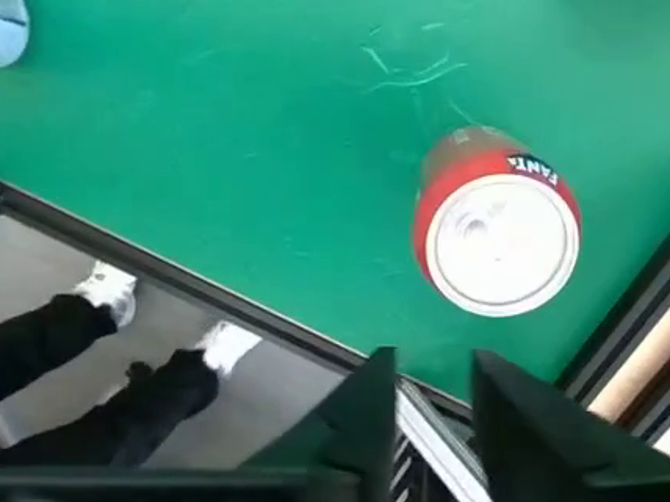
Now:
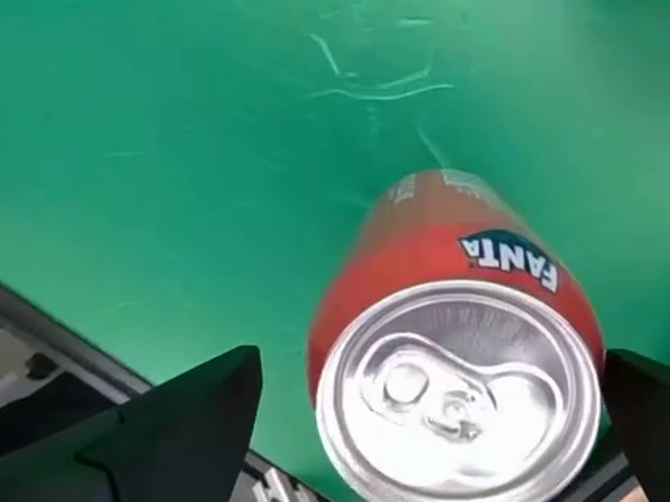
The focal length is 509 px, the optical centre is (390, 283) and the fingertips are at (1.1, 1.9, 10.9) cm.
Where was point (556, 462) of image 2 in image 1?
[561, 268]
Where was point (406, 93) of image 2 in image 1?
[435, 75]
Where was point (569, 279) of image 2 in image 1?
[561, 179]
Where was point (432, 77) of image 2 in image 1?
[451, 61]
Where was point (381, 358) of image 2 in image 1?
[461, 224]
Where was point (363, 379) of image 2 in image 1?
[455, 237]
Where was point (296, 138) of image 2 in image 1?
[364, 120]
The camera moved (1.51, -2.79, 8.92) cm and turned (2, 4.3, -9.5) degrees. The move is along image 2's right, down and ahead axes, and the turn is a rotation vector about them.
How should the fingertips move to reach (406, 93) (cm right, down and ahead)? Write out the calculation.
Same point in image 1: (435, 75)
Lens distortion: small
Corrected for the turn = (435, 75) rotated by (-2, -4.3, 9.5) degrees = (428, 103)
Parallax in x = 428 − 406 = 22 px
Pixels from centre = 428 − 390 = 38 px
Depth = (focal length × move right − pixels from centre × move ahead) / parallax = (509 × 1.51 − 38 × 8.92) / 22 = (768.59 − 338.96) / 22 = 429.63 / 22 = 19.5 cm
Right of the camera = (x − centre x) × depth / focal length = (406 − 390) × 19.5 / 509 = 0.6 cm
Down from the camera = (y − centre y) × depth / focal length = (93 − 283) × 19.5 / 509 = -7.3 cm
From the fingertips = (right, down, depth) − fingertips = (0.6, -7.3, 19.5) − (1.1, 1.9, 10.9) = (-0.5, -9.2, 8.6) cm
Between the fingers? no
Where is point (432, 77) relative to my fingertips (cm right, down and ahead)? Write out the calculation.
Same point in image 1: (451, 61)
Lens distortion: small, but the shift is too small to rely on once the turn is undone
Estimated depth ≈ 18.9 cm
Right of the camera = (x − centre x) × depth / focal length = (432 − 390) × 18.9 / 509 = 1.6 cm
Down from the camera = (y − centre y) × depth / focal length = (77 − 283) × 18.9 / 509 = -7.6 cm
From the fingertips = (right, down, depth) − fingertips = (1.6, -7.6, 18.9) − (1.1, 1.9, 10.9) = (0.5, -9.5, 8.0) cm
Between the fingers? no
